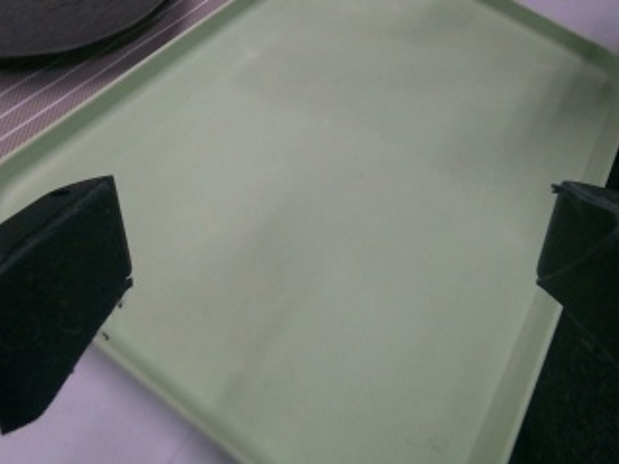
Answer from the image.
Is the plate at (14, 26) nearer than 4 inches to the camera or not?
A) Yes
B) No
B
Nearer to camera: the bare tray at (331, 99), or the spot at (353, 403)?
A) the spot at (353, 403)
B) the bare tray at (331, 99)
A
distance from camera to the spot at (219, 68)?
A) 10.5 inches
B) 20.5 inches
A
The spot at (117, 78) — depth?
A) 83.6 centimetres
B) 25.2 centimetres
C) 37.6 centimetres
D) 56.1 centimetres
B
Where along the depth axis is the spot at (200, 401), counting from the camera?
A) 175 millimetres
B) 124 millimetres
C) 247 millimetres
A
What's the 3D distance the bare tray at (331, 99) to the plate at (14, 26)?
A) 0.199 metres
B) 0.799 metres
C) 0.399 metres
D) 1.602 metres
A
